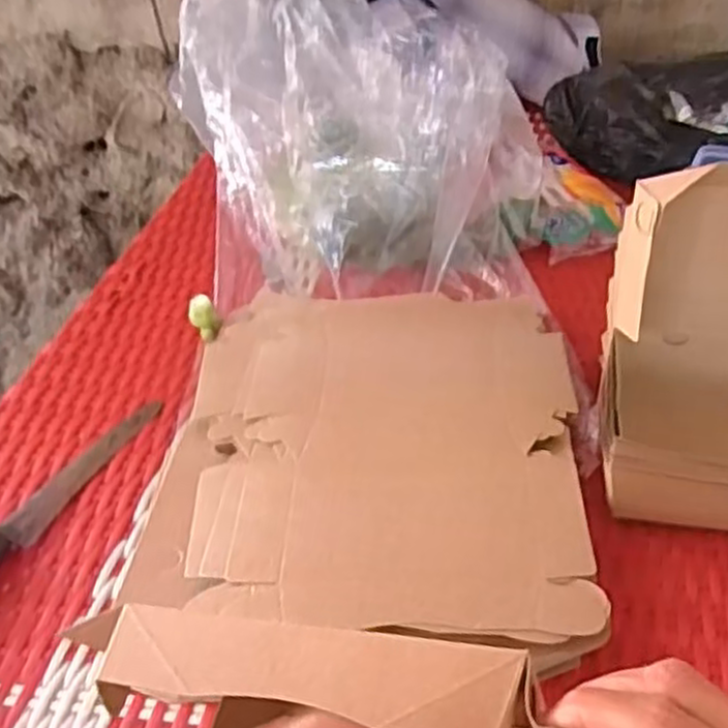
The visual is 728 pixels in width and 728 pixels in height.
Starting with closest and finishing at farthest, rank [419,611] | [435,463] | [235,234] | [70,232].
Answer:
[419,611], [435,463], [235,234], [70,232]

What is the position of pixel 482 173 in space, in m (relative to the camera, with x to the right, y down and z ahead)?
(0.106, -0.169, 0.712)

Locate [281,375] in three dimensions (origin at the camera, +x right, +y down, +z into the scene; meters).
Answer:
(-0.057, 0.009, 0.565)

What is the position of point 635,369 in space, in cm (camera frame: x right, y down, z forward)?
(17.0, 0.4, 48.5)

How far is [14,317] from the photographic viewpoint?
1.64 meters

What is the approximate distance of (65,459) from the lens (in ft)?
1.85

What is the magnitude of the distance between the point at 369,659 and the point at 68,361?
0.48 m

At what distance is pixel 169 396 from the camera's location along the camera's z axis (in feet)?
2.00

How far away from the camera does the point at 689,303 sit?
1.501ft

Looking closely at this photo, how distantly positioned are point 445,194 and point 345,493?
0.35m

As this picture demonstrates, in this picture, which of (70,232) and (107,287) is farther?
(70,232)

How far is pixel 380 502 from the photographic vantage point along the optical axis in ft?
1.51

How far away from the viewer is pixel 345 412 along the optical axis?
531 mm

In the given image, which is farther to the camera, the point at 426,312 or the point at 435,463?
the point at 426,312

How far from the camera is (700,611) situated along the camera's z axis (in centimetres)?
41.6

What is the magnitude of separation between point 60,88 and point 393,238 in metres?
0.89

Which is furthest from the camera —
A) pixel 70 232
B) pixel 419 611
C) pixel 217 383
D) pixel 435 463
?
pixel 70 232

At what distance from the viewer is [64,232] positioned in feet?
5.00

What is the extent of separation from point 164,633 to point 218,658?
2.3 cm

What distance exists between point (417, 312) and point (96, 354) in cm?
25.8

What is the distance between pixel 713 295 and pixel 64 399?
0.46m

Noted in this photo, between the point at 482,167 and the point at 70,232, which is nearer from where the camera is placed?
the point at 482,167

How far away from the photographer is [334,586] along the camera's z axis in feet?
1.37
